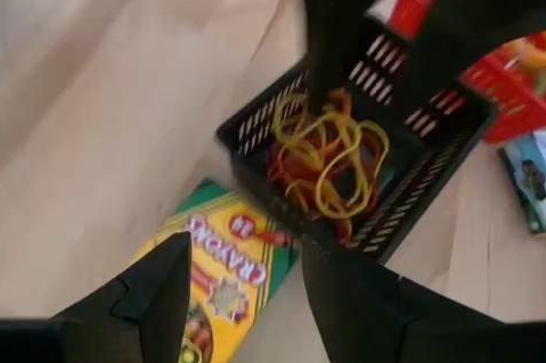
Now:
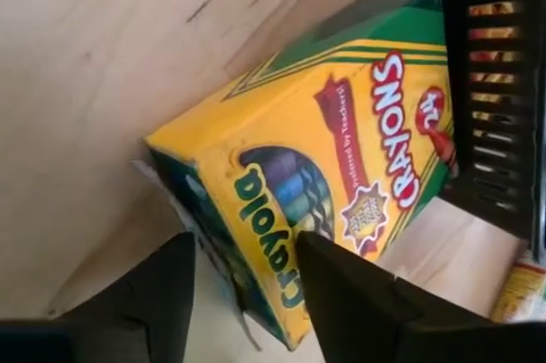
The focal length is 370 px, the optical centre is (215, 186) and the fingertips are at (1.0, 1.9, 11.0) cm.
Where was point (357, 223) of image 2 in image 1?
[222, 305]
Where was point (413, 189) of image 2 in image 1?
[260, 270]
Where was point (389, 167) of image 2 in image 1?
[228, 266]
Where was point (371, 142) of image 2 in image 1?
[205, 260]
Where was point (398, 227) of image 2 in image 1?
[261, 297]
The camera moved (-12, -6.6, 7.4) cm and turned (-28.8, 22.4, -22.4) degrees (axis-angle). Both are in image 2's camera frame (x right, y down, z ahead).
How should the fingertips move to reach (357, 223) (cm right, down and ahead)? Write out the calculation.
In image 1: (222, 305)
Lens distortion: small
With the camera's turn undone = (222, 305) rotated by (28.8, -22.4, 22.4) degrees = (61, 81)
Parallax in x = 61 − 357 = -296 px
Pixels from centre = 61 − 215 = -154 px
Depth = (focal length × move right − pixels from centre × move ahead) ÷ parallax = (370 × (-12) − (-154) × 7.4) ÷ (-296) = (-4440 − (-1139.6)) ÷ (-296) = -3300.4 ÷ (-296) = 11.2 cm
Right of the camera = (x − centre x) × depth ÷ focal length = (357 − 215) × 11.2 ÷ 370 = 4.3 cm
Down from the camera = (y − centre y) × depth ÷ focal length = (223 − 186) × 11.2 ÷ 370 = 1.1 cm
From the fingertips = (right, down, depth) − fingertips = (4.3, 1.1, 11.2) − (1.0, 1.9, 11.0) = (3.3, -0.8, 0.2) cm
If I closed now, would that point be between the fingertips? maybe
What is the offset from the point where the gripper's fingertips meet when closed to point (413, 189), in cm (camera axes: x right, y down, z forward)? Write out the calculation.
In image 1: (260, 270)
Lens distortion: small
With the camera's turn undone = (260, 270) rotated by (28.8, -22.4, 22.4) degrees = (114, 63)
Parallax in x = 114 − 413 = -299 px
Pixels from centre = 114 − 215 = -101 px
Depth = (focal length × move right − pixels from centre × move ahead) ÷ parallax = (370 × (-12) − (-101) × 7.4) ÷ (-299) = (-4440 − (-747.4)) ÷ (-299) = -3692.6 ÷ (-299) = 12.3 cm
Right of the camera = (x − centre x) × depth ÷ focal length = (413 − 215) × 12.3 ÷ 370 = 6.6 cm
Down from the camera = (y − centre y) × depth ÷ focal length = (189 − 186) × 12.3 ÷ 370 = 0.1 cm
From the fingertips = (right, down, depth) − fingertips = (6.6, 0.1, 12.3) − (1.0, 1.9, 11.0) = (5.6, -1.8, 1.3) cm
If I closed now, would that point be between the fingertips? no
